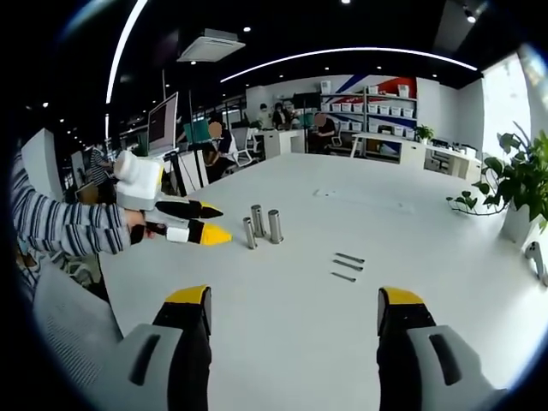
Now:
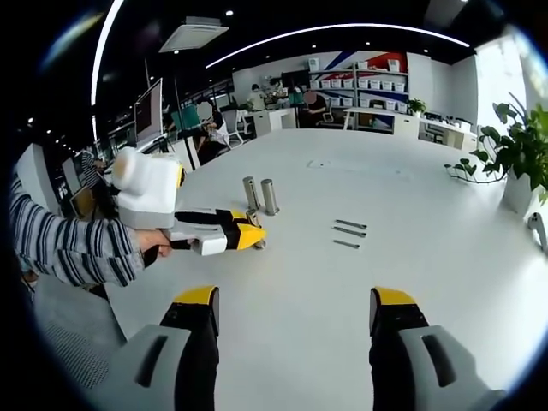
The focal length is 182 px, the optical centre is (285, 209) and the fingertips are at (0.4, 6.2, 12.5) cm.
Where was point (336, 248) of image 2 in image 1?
[334, 281]
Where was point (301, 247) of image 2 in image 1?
[301, 277]
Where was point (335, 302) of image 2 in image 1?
[329, 330]
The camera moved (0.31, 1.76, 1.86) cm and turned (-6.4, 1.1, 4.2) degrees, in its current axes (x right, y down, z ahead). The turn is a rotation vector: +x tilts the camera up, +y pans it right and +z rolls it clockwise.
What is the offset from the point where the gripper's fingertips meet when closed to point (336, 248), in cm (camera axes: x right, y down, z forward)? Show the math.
In image 1: (334, 281)
Lens distortion: small
Without the rotation = (334, 281) rotated by (6.4, -1.1, -4.2) degrees = (333, 255)
Disparity in y = 255 − 248 = 7 px, too small to triangulate
Estimated depth ≈ 24.2 cm
Right of the camera ≈ 7.1 cm
Down from the camera ≈ 5.5 cm
From the fingertips = (right, down, depth) − fingertips = (7.1, 5.5, 24.2) − (0.4, 6.2, 12.5) = (6.7, -0.7, 11.7) cm
Between the fingers? no
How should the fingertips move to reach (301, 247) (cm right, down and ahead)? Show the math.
In image 1: (301, 277)
Lens distortion: small
Without the rotation = (301, 277) rotated by (6.4, -1.1, -4.2) degrees = (301, 253)
Disparity in y = 253 − 247 = 6 px, too small to triangulate
Estimated depth ≈ 25.3 cm
Right of the camera ≈ 2.3 cm
Down from the camera ≈ 5.5 cm
From the fingertips = (right, down, depth) − fingertips = (2.3, 5.5, 25.3) − (0.4, 6.2, 12.5) = (1.9, -0.7, 12.8) cm
Between the fingers? no
